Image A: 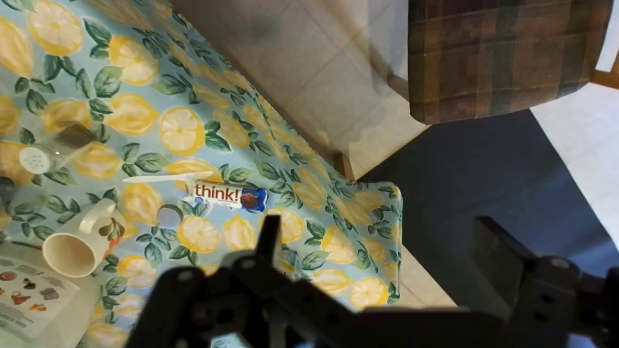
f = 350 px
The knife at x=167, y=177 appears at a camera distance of 60.1 centimetres.
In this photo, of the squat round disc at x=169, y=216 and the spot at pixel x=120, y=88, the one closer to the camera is the spot at pixel x=120, y=88.
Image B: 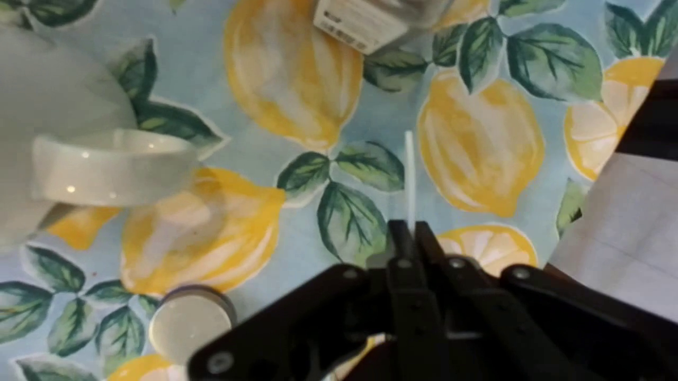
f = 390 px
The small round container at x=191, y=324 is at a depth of 19.8 centimetres.
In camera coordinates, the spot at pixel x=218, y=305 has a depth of 19.9 centimetres.
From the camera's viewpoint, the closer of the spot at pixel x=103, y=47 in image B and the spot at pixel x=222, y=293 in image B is the spot at pixel x=103, y=47 in image B.
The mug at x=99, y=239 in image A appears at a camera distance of 54.9 centimetres.
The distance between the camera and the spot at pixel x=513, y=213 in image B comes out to 21.9 centimetres.
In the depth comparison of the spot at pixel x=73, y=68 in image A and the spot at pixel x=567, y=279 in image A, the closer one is the spot at pixel x=567, y=279 in image A.
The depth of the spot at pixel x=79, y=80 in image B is 14.7 centimetres.
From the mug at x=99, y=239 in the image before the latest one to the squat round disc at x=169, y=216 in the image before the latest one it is 11.4 centimetres.
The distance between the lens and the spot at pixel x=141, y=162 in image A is 59.1 centimetres.
